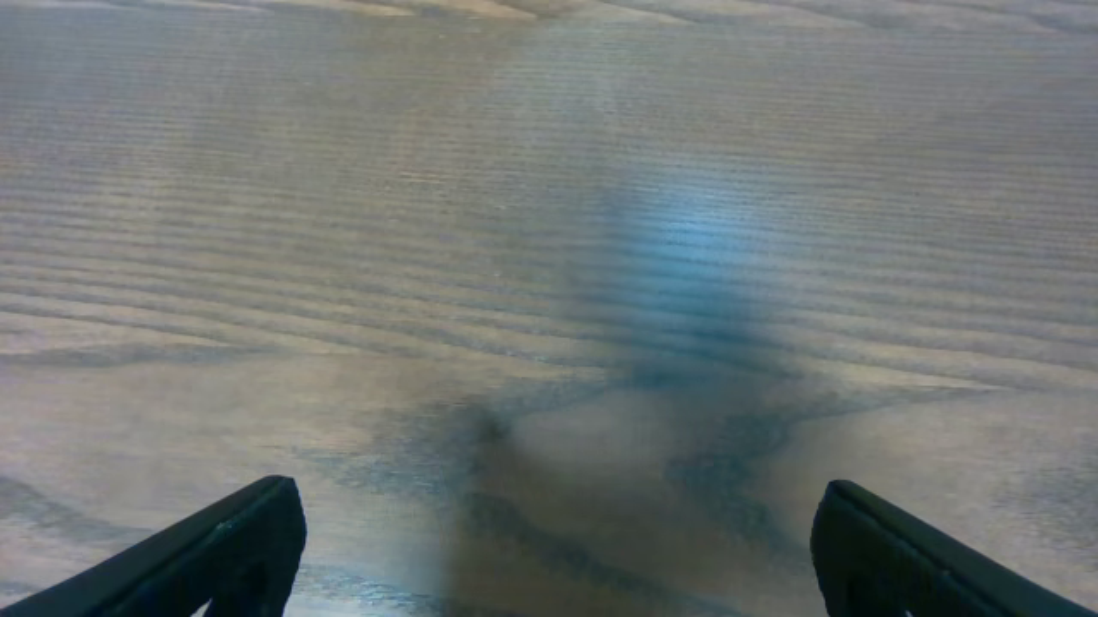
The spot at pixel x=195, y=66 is 0.000 m above the table.
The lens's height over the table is 0.186 m.
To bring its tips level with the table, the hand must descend 0.085 m.
